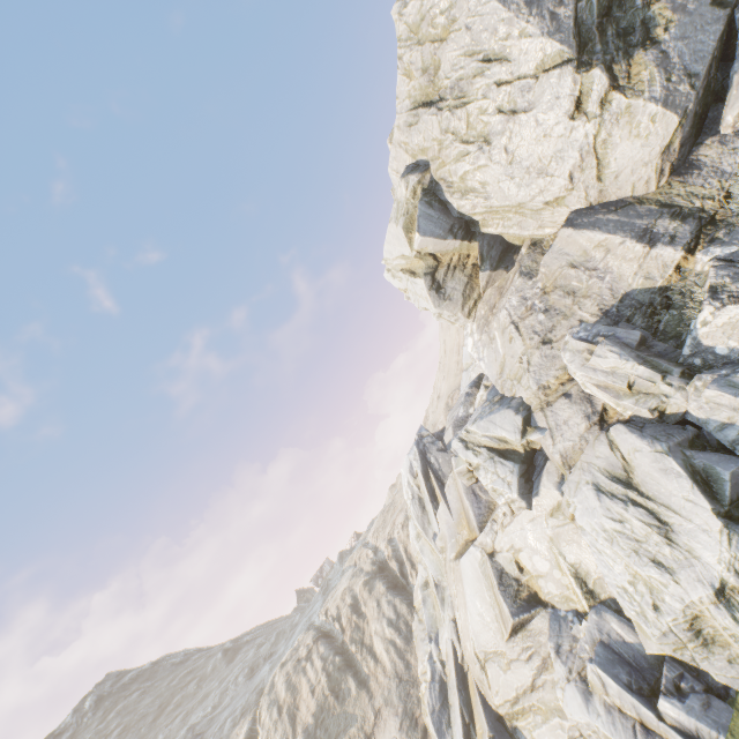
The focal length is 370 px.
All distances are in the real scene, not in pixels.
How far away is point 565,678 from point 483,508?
727 centimetres

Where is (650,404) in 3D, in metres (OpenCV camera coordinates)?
(8.79, 1.10, 11.55)

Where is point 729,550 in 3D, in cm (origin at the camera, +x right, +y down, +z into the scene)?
(820, 412, 842)

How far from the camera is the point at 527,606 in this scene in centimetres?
1509

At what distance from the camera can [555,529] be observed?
1468cm

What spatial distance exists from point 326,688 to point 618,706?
2487 centimetres

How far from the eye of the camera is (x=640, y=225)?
44.2 ft

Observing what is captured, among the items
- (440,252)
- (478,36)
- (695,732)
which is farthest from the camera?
(440,252)

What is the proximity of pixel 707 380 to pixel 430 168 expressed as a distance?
55.3 ft

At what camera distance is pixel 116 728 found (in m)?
69.4

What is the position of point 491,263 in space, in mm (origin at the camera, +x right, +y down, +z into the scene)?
(6707, -5817, 20344)

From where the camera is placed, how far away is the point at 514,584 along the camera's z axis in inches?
627

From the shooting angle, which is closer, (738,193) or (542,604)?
(738,193)

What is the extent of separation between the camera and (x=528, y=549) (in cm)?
1570

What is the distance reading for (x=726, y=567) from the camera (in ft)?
27.6

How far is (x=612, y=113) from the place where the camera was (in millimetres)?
13055

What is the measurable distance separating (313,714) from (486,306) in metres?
31.4

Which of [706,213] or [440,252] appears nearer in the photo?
[706,213]

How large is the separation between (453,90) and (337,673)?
127 feet

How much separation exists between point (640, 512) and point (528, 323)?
30.9ft

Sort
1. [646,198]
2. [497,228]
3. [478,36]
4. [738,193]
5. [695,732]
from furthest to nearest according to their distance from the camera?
1. [497,228]
2. [478,36]
3. [646,198]
4. [738,193]
5. [695,732]

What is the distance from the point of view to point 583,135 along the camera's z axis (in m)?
13.9

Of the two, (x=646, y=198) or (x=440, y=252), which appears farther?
(x=440, y=252)
